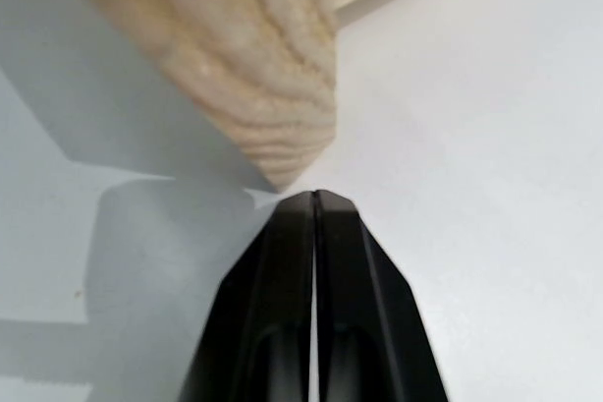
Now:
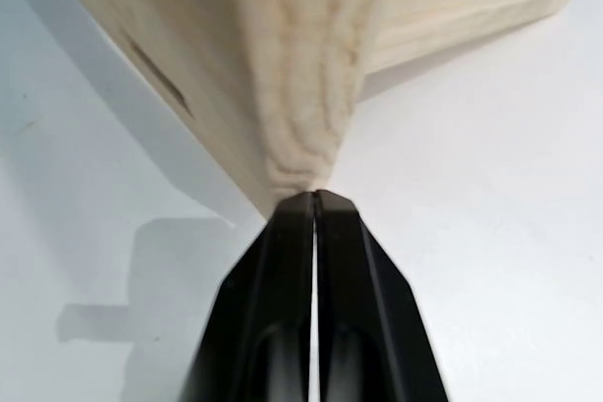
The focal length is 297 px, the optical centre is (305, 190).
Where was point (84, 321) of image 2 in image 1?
out of view
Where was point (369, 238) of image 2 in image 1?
on the gripper
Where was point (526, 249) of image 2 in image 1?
out of view
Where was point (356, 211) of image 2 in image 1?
on the gripper
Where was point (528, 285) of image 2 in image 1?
out of view
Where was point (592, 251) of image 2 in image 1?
out of view
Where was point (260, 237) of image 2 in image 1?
on the gripper
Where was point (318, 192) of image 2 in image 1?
on the gripper
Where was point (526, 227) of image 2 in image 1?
out of view
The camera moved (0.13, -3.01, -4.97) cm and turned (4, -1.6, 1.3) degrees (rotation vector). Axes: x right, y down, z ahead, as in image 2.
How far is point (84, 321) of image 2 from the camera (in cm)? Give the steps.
Match in image 1: out of view, so can't triangulate
Depth by eye: about 13.6 cm
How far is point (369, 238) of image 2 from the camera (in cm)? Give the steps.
Match in image 1: it moves with the camera, so can't triangulate
Depth by eye: about 7.3 cm
